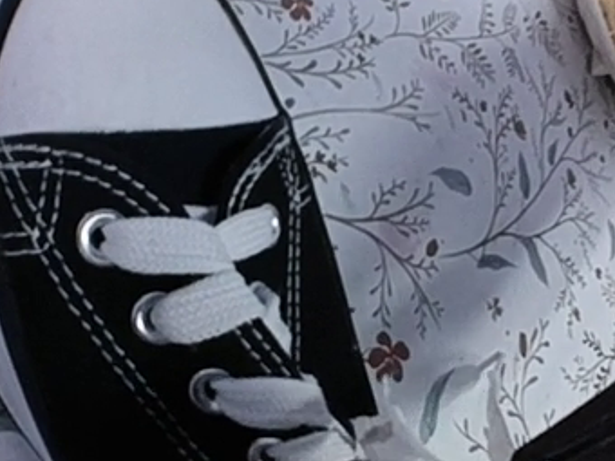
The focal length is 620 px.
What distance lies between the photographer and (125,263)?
10.0cm

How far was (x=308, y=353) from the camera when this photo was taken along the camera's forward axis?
0.139 m

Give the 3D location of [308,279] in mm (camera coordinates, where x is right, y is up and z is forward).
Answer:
(0, -11, 142)

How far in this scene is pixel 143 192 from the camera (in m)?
0.105

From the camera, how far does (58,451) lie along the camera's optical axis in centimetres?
9.8

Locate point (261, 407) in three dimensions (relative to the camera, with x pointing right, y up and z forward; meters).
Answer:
(-0.008, -0.031, 0.106)

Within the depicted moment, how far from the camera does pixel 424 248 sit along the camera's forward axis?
8.68 inches

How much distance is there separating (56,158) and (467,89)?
20.9cm

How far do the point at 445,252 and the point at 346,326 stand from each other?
3.51 inches

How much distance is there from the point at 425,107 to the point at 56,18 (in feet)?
0.543

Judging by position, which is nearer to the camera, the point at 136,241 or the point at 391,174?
the point at 136,241

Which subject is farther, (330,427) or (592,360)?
(592,360)

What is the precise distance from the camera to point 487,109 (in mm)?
273

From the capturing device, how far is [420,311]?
0.693 ft

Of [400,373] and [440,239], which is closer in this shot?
[400,373]

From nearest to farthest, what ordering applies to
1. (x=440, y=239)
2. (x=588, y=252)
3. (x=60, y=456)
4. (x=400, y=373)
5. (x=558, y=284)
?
(x=60, y=456) → (x=400, y=373) → (x=440, y=239) → (x=558, y=284) → (x=588, y=252)

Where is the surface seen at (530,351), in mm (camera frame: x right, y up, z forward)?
(98, -54, 256)

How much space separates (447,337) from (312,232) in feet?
0.316

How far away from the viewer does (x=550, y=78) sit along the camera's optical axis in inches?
13.09

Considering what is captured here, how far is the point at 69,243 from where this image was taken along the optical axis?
0.323 ft

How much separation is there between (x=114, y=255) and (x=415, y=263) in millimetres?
135

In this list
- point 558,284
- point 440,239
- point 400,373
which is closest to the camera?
point 400,373

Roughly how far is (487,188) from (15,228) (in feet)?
0.674
